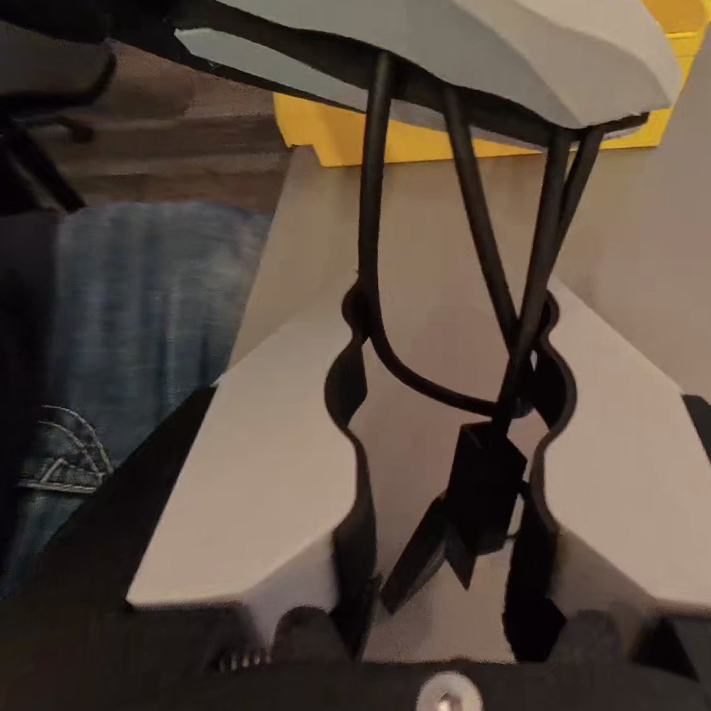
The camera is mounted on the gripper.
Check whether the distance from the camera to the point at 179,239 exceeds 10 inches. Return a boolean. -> True
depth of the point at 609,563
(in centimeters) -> Somewhere near 6.3 centimeters.
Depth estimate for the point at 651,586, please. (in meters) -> Maybe 0.060 meters.
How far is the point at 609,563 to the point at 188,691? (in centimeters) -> Straight line: 4.6 centimeters.
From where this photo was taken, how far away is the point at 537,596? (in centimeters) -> The point at 537,596 sits about 24.9 centimeters away.
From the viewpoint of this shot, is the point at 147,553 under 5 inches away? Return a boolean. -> True
